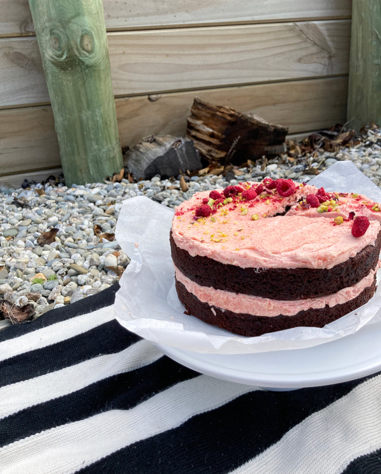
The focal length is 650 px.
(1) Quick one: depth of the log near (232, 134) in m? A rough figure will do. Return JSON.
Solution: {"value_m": 1.6}
